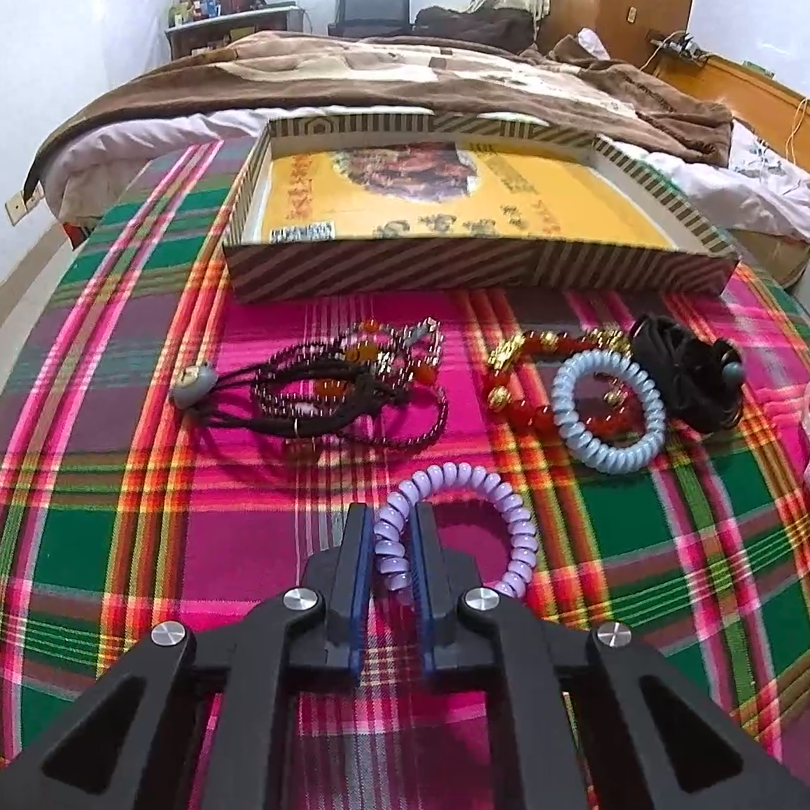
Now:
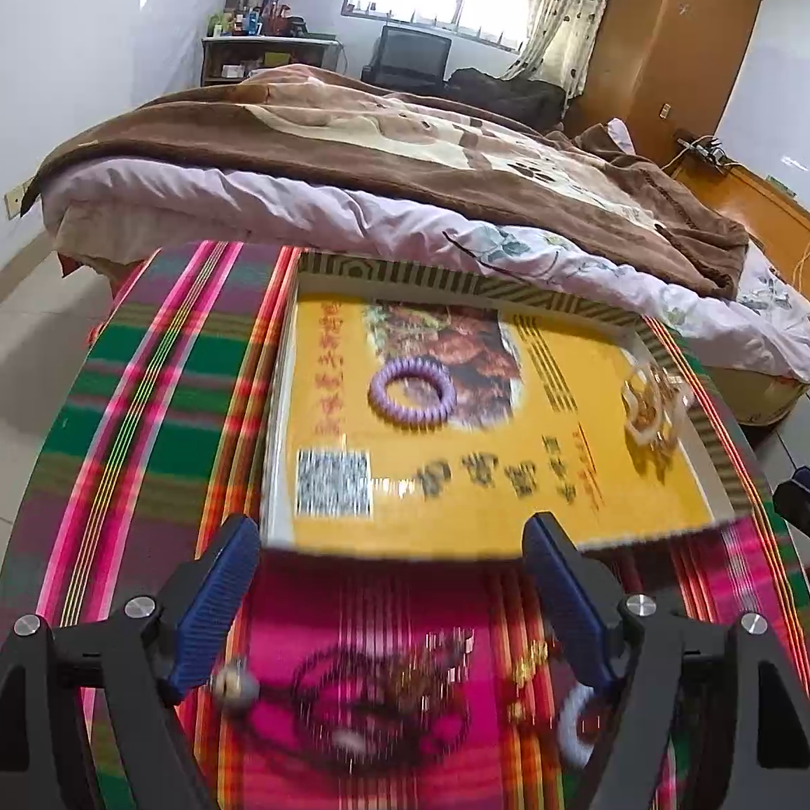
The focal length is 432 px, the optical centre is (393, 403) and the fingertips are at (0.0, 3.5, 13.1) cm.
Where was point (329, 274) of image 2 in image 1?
[297, 135]
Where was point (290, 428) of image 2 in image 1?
[265, 219]
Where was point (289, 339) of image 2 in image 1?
[263, 173]
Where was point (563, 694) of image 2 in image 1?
[551, 379]
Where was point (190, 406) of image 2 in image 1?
[180, 228]
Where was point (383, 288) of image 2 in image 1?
[346, 139]
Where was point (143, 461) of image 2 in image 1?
[140, 267]
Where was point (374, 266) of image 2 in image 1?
[334, 120]
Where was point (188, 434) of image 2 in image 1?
[178, 243]
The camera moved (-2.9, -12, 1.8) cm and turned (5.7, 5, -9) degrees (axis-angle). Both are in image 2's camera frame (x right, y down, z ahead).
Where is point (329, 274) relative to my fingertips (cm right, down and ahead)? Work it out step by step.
In image 1: (297, 135)
Lens distortion: too large to triangulate
Depth by eye ~ 32.0 cm
Right of the camera ~ -5.0 cm
Down from the camera ~ -10.0 cm
From the fingertips = (right, down, depth) - fingertips = (-5.0, -10.0, 32.0) - (0.0, 3.5, 13.1) = (-5.0, -13.5, 18.9) cm
If I closed now, would that point be between the fingertips? no
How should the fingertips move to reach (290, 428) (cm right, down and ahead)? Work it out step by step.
In image 1: (265, 219)
Lens distortion: too large to triangulate
Depth by eye ~ 23.7 cm
Right of the camera ~ -5.8 cm
Down from the camera ~ 1.4 cm
From the fingertips = (right, down, depth) - fingertips = (-5.8, 1.4, 23.7) - (0.0, 3.5, 13.1) = (-5.8, -2.1, 10.6) cm
If I closed now, would that point be between the fingertips? no
